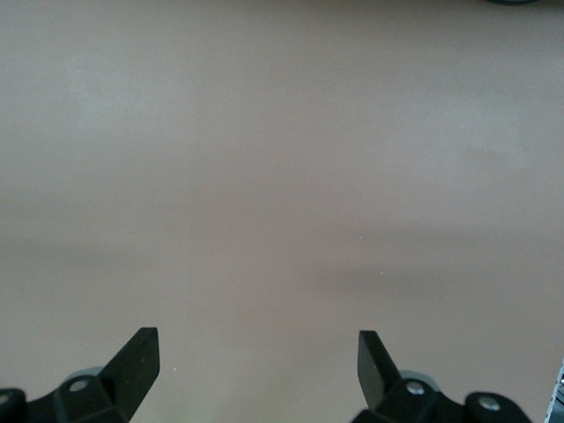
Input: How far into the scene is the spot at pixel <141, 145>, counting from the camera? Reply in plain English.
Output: The spot at pixel <141, 145> has a depth from the camera of 56.0 centimetres.
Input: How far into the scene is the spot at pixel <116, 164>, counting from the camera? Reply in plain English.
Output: The spot at pixel <116, 164> has a depth from the camera of 56.4 centimetres.
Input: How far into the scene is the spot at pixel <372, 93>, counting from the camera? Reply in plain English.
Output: The spot at pixel <372, 93> has a depth from the camera of 56.4 centimetres.
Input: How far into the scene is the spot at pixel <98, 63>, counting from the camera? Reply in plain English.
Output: The spot at pixel <98, 63> has a depth from the camera of 53.2 centimetres.
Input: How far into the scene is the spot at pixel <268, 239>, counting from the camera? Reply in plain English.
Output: The spot at pixel <268, 239> has a depth from the camera of 60.2 centimetres.
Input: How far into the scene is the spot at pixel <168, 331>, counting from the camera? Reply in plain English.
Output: The spot at pixel <168, 331> has a depth from the camera of 62.5 centimetres.
